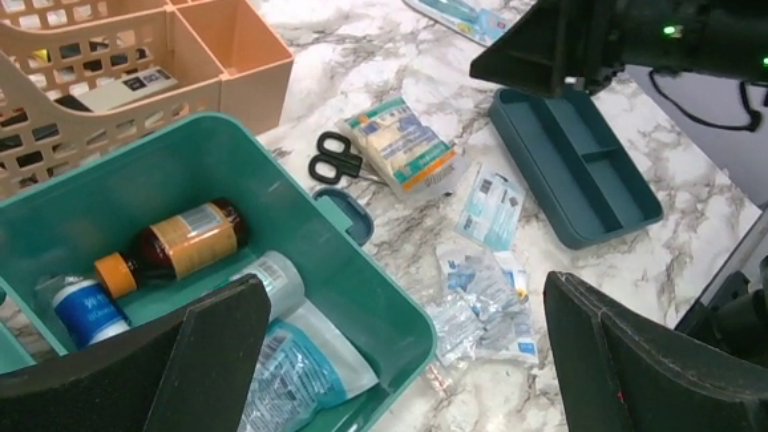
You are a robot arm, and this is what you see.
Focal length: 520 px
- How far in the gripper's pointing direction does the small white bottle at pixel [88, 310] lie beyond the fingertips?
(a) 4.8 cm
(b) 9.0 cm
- (b) 9.0 cm
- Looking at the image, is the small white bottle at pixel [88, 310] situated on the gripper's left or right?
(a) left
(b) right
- (a) left
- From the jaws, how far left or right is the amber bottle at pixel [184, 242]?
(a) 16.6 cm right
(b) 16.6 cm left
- (b) 16.6 cm left
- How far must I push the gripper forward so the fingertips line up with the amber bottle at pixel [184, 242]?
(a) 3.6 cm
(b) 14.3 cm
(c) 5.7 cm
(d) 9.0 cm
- (b) 14.3 cm
